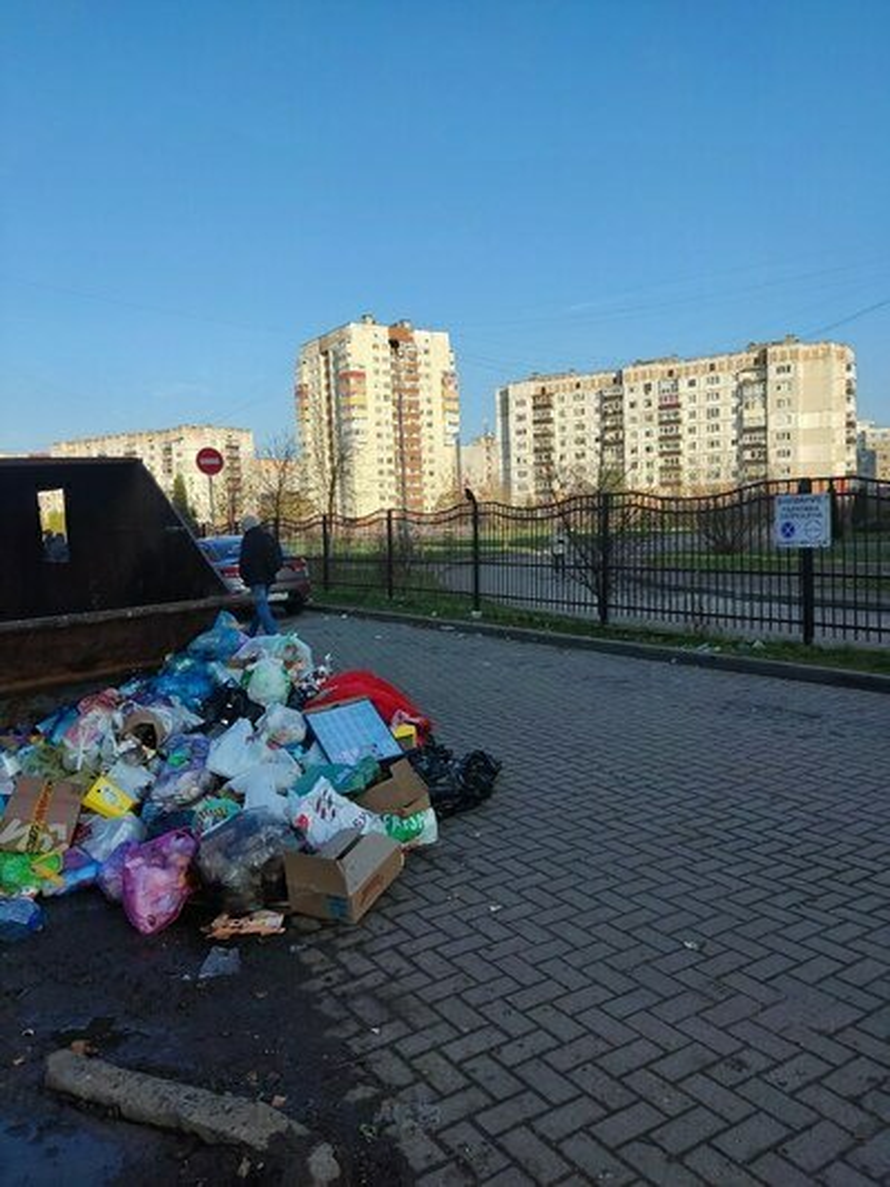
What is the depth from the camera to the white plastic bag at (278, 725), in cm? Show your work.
Edge pixels: (256, 725), (306, 725)
Real span across the view ≈ 29.5 cm
Apparent span = 306 − 256 = 50 px
Focal length ≈ 970 px
Distance from the camera = focal length × real span ÷ apparent span = 970 × 29.5 ÷ 50 = 572.3 cm
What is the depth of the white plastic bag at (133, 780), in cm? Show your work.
Edge pixels: (111, 765), (144, 794)
Real span across the view ≈ 24.2 cm
Apparent span = √((144 − 111)² + (794 − 765)²) = 44 px
Distance from the camera = focal length × real span ÷ apparent span = 970 × 24.2 ÷ 44 = 533.5 cm
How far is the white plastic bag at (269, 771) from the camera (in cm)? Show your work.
Edge pixels: (234, 775), (300, 775)
Real span across the view ≈ 34.8 cm
Apparent span = 300 − 234 = 66 px
Distance from the camera = focal length × real span ÷ apparent span = 970 × 34.8 ÷ 66 = 511.5 cm
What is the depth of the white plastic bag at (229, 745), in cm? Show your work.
Edge pixels: (233, 724), (232, 778)
Real span across the view ≈ 29.5 cm
Apparent span = √((233 − 232)² + (778 − 724)²) = 54 px
Distance from the camera = focal length × real span ÷ apparent span = 970 × 29.5 ÷ 54 = 529.9 cm
